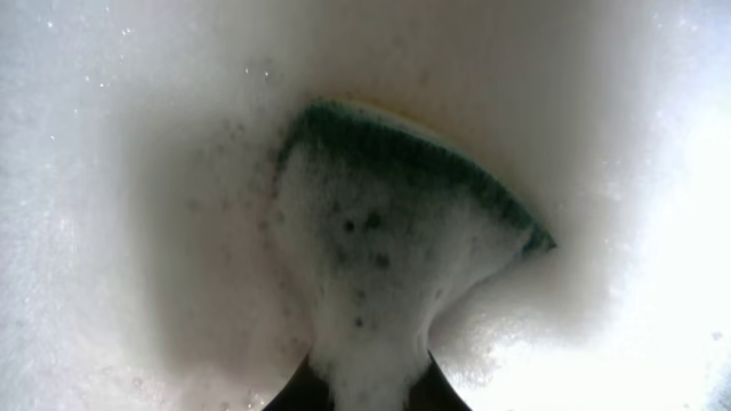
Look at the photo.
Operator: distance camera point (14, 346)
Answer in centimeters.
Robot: 7.4 centimeters
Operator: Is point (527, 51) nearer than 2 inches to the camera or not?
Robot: no
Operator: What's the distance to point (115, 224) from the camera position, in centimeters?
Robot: 7.2 centimeters
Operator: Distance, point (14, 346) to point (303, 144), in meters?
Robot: 0.071 meters
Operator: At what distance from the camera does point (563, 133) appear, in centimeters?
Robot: 7.4 centimeters
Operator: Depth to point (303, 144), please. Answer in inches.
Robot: 2.8 inches
